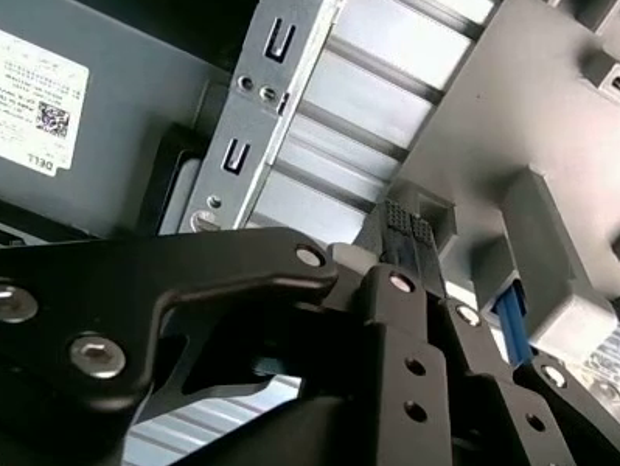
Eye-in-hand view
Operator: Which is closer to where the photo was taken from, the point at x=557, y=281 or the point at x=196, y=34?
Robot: point at x=196, y=34
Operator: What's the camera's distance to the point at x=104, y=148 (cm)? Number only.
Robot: 21.4
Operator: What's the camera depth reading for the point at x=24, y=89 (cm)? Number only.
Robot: 20.8
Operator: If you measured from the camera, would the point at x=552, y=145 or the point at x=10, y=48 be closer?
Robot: point at x=10, y=48
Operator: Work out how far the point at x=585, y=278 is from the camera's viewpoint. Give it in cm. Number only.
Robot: 25.3
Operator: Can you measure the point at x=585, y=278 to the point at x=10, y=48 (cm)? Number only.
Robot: 22.8
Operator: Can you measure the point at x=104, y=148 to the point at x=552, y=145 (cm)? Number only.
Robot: 24.7
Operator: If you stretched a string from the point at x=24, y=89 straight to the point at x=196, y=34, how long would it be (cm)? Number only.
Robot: 5.8
